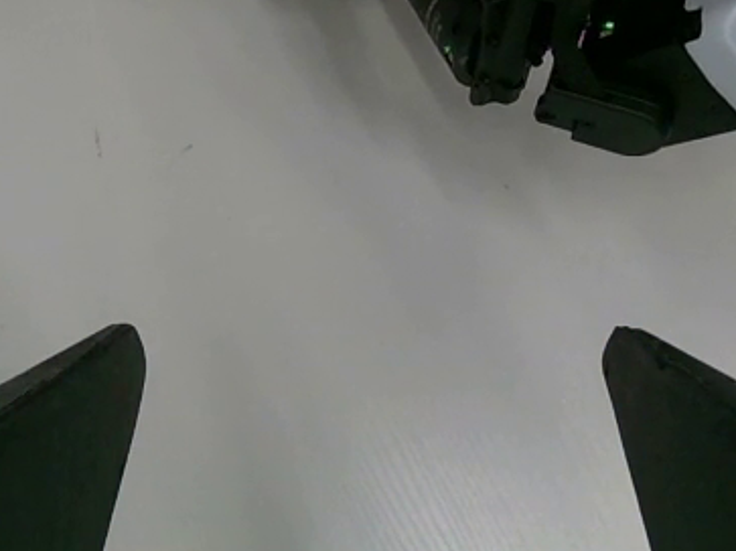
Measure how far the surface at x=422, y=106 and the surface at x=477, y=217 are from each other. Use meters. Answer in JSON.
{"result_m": 0.072}

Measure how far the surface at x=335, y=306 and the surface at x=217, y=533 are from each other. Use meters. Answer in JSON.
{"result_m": 0.118}

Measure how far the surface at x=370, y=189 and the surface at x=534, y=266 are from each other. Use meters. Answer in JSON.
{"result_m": 0.096}

